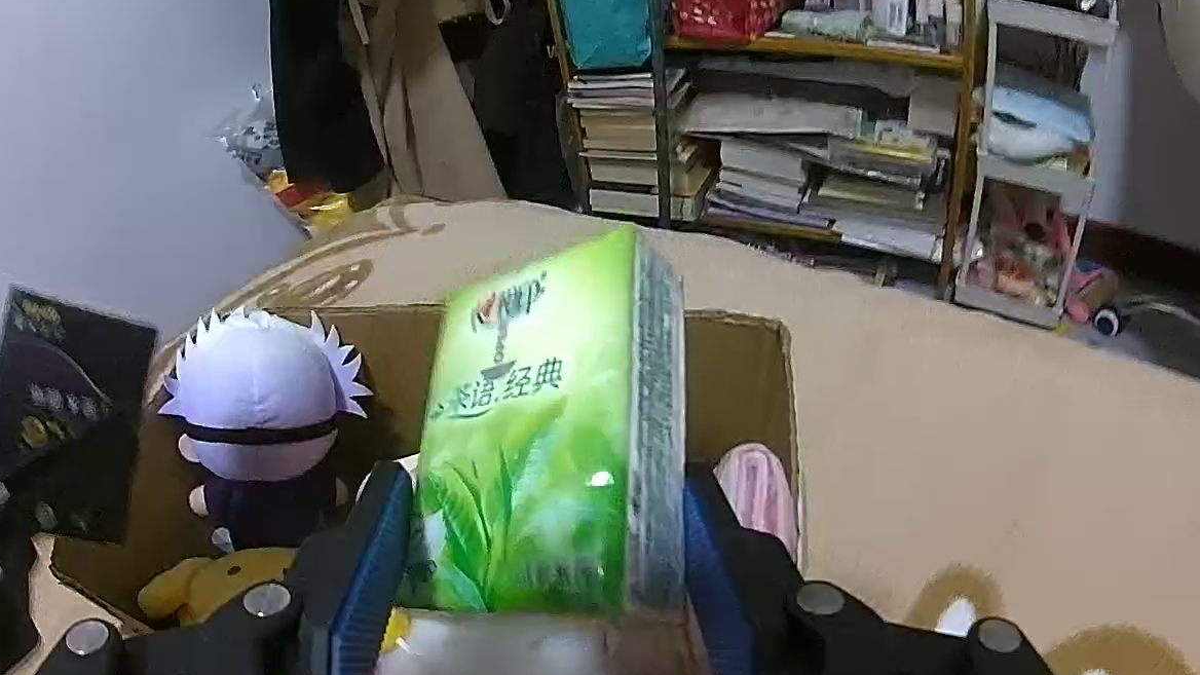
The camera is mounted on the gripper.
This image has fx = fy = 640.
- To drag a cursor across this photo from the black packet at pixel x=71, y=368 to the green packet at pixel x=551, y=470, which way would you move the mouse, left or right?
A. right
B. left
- A
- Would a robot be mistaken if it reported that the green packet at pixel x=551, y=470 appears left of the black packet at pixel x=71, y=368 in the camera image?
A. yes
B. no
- A
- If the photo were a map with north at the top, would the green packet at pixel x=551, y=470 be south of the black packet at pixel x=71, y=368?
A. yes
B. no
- A
